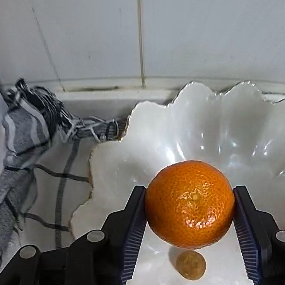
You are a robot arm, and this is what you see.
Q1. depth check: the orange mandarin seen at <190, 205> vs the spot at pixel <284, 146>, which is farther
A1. spot at pixel <284, 146>

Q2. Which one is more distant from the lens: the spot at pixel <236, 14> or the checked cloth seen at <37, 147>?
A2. checked cloth seen at <37, 147>

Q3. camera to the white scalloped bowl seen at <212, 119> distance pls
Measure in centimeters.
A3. 24.9

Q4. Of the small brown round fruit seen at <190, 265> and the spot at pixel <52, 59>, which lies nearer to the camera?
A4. small brown round fruit seen at <190, 265>

